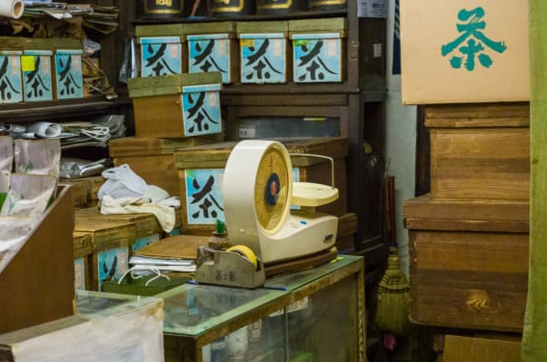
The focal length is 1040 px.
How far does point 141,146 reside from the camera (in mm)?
5669

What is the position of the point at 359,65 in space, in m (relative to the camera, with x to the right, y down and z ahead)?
(0.50, -0.67, 6.19)

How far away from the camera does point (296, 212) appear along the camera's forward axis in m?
4.14

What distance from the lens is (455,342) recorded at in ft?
13.7

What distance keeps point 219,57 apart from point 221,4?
0.33 meters

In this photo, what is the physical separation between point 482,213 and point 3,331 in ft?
7.27

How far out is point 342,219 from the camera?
18.4 ft

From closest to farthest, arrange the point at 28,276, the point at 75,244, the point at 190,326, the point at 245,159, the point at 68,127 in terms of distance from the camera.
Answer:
the point at 28,276, the point at 190,326, the point at 245,159, the point at 75,244, the point at 68,127

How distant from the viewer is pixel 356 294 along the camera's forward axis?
399 centimetres

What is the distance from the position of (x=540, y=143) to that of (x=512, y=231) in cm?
46

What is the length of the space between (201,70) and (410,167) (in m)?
1.46

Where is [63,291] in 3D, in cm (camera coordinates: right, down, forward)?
(-51, 27, 250)

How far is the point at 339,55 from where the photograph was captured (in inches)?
243

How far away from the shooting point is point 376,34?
6.42m

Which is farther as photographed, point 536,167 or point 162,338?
point 536,167

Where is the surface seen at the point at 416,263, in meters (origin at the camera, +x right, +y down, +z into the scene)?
(0.55, 0.32, 4.17)

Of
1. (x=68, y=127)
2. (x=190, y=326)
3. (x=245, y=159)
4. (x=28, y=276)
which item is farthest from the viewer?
(x=68, y=127)

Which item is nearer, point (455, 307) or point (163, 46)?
point (455, 307)

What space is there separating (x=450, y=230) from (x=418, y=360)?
2.67 metres

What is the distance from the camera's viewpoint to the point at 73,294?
2545 mm

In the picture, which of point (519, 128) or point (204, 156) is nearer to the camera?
point (519, 128)

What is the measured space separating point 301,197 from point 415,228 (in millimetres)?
480

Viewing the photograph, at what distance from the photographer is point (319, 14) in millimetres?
6306
